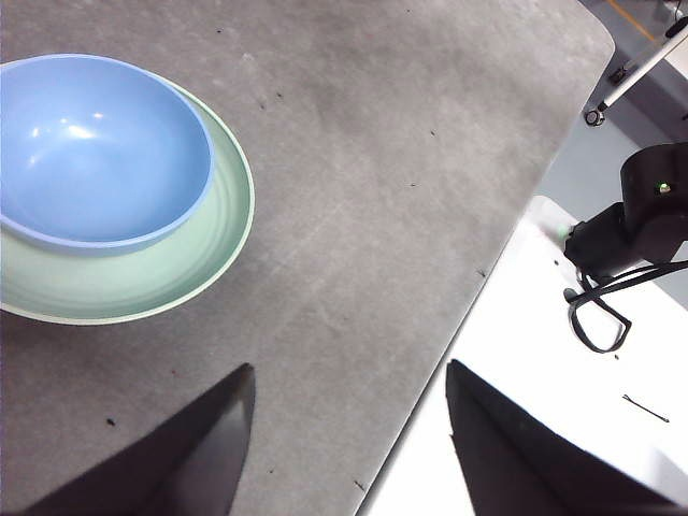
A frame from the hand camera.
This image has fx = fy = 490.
Hit the green plate at (54, 287) sideways toward the farthest side edge of the frame. Which way is that, left or right? Answer in JSON.
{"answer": "right"}
The green plate at (54, 287) gets reached by a sideways scan starting at the image centre if the scan goes which way, right or left? Answer in JSON.
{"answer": "left"}
